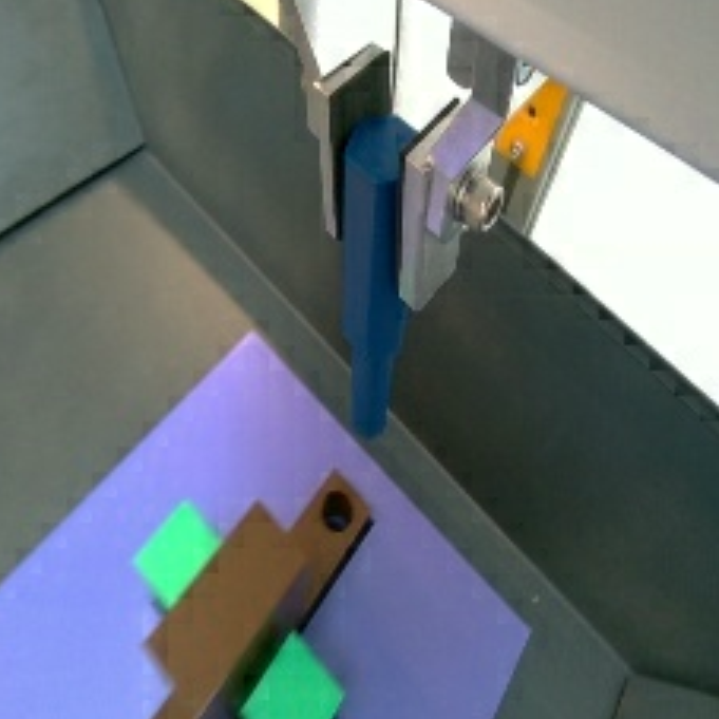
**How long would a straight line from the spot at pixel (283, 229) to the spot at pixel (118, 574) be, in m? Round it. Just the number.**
0.23

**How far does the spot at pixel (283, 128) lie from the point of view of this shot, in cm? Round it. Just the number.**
37

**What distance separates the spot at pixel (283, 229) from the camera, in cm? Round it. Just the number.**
40

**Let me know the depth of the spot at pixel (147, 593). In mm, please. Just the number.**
268

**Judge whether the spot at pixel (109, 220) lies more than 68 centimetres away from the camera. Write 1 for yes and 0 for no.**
0

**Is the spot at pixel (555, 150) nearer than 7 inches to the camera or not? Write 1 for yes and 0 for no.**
0

